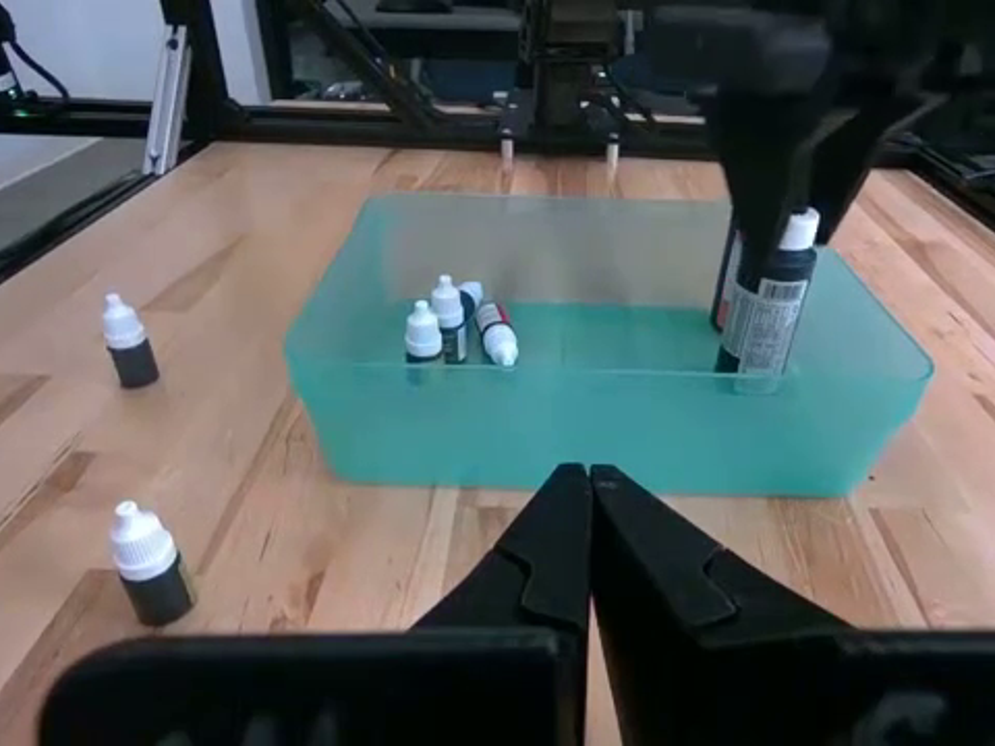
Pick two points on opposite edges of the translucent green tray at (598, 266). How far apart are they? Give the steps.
Physical size ≈ 24.8 cm
Edge pixels: (289, 335), (925, 355)
Size in pixels = √((925 − 289)² + (355 − 335)²) = 636 px
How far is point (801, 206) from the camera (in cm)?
30.2
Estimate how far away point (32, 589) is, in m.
0.24
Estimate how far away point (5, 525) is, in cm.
26.6
